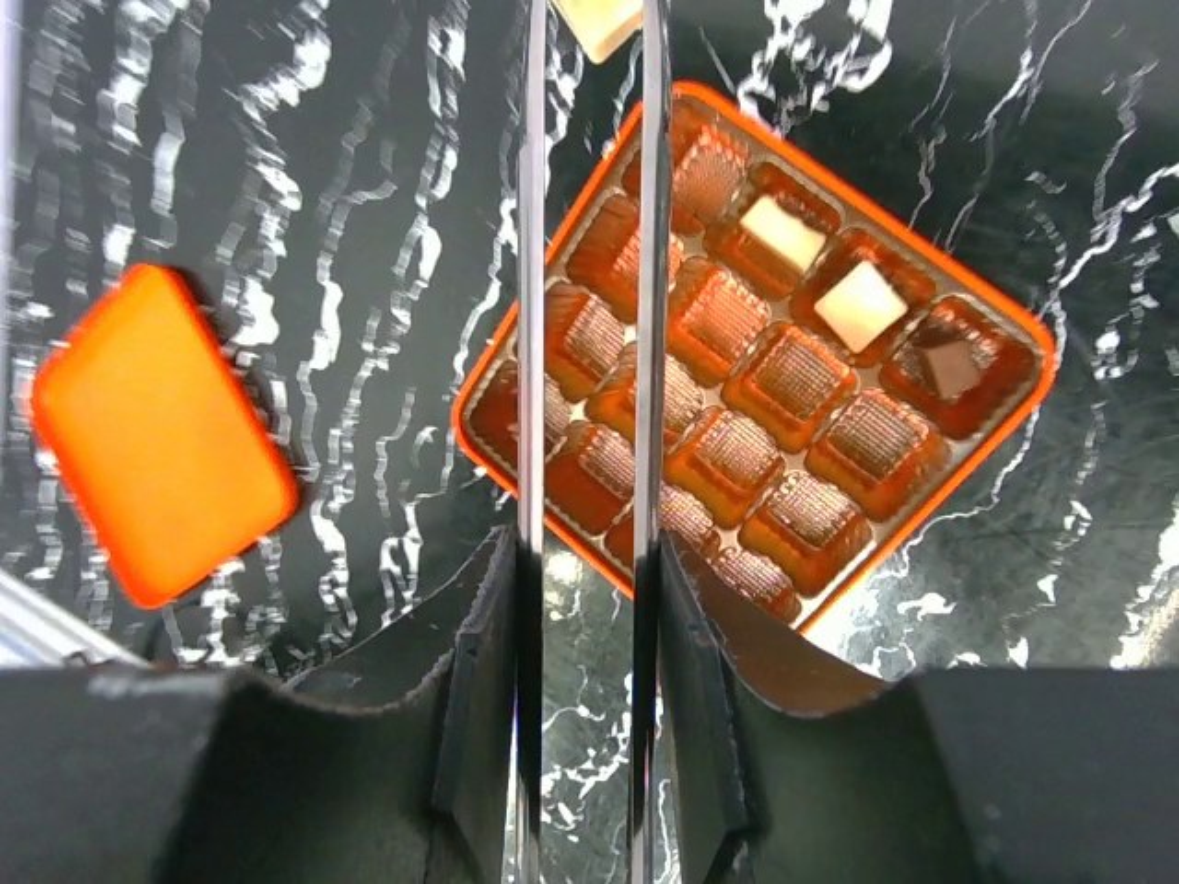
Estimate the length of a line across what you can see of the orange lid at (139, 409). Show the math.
Real span ≈ 19.0 cm
Opposite edges: (86, 316), (223, 558)
Span in the image = √((223 - 86)² + (558 - 316)²) = 278 px
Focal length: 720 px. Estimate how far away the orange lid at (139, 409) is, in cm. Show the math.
Depth = focal length × real span / span in the image = 720 × 19.0 / 278 = 49.2 cm
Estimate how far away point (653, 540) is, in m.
0.130
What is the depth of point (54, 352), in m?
0.513
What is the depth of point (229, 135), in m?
0.420
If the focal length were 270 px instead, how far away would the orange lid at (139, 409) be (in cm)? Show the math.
Depth = focal length × real span / span in the image = 270 × 19.0 / 278 = 18.5 cm
